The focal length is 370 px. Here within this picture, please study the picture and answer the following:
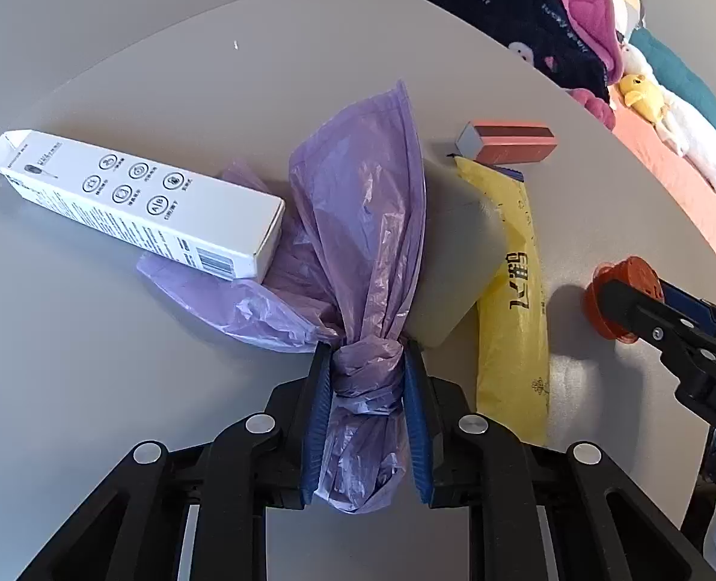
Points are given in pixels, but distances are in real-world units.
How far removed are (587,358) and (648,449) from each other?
0.252 feet

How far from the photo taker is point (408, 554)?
11.3cm

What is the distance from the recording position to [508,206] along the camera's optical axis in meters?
0.151

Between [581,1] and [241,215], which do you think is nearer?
[241,215]

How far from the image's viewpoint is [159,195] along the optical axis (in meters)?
0.114

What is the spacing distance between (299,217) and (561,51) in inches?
16.38

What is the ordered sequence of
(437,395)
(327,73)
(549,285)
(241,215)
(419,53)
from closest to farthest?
1. (437,395)
2. (241,215)
3. (549,285)
4. (327,73)
5. (419,53)

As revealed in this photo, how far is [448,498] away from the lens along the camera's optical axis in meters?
0.067

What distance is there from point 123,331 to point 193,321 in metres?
0.030

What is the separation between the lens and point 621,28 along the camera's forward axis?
96.1cm

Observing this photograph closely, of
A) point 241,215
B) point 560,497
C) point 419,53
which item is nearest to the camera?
point 560,497

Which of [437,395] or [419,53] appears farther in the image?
[419,53]

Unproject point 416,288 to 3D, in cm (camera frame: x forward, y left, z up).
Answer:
(12.1, -1.9, 0.1)

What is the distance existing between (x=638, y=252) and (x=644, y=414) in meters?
0.114

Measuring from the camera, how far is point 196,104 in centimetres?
16.8

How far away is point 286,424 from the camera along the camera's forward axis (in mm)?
83

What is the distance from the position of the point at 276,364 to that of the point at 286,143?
10.6 cm

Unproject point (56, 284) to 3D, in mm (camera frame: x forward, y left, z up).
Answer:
(119, 128, 1)

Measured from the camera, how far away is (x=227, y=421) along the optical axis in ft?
0.392

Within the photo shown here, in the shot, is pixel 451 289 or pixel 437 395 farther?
pixel 451 289

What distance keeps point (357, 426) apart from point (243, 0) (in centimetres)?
30.9

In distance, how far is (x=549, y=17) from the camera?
31.4 cm

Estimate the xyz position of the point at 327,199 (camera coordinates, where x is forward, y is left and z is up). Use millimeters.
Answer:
(124, 11, 31)
